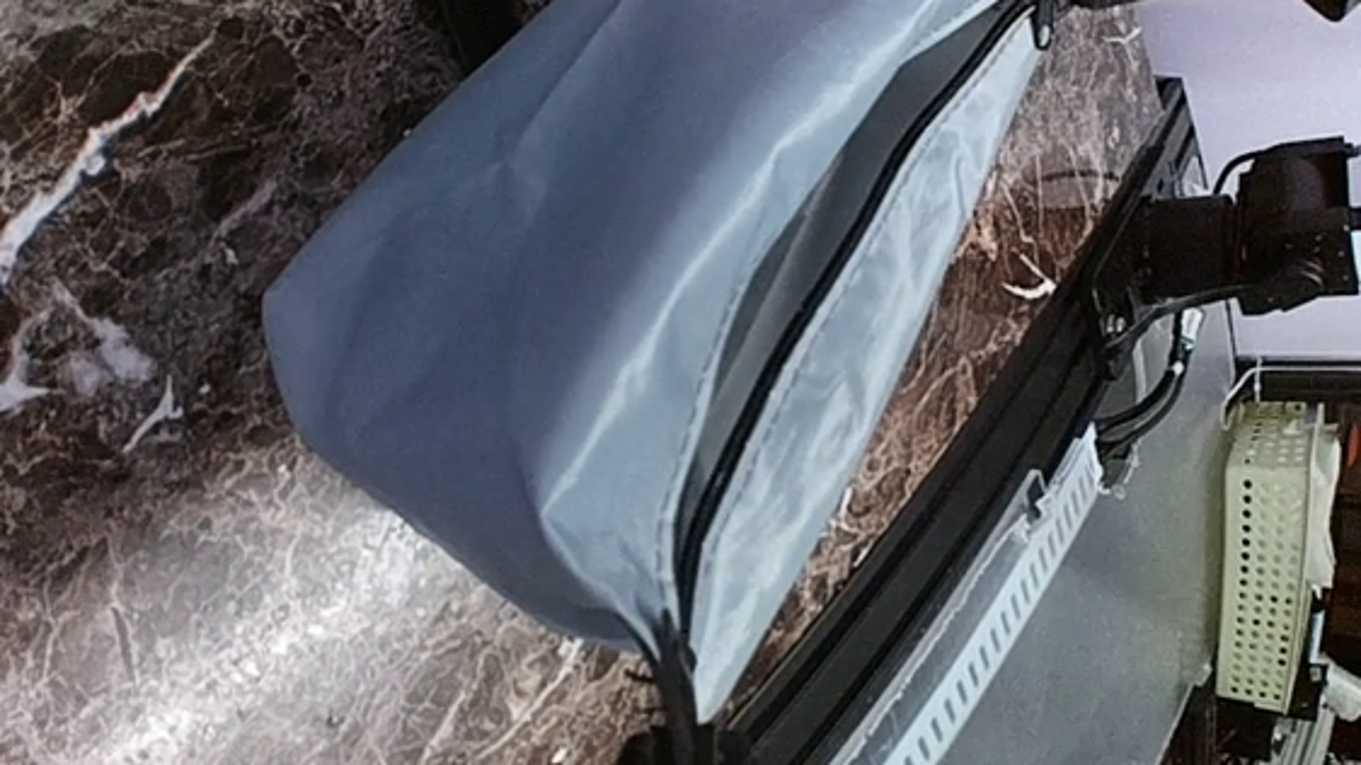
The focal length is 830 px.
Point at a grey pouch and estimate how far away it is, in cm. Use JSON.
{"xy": [604, 330], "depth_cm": 10.6}
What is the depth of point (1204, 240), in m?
0.410
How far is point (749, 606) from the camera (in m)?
0.124
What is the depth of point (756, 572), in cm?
12.6
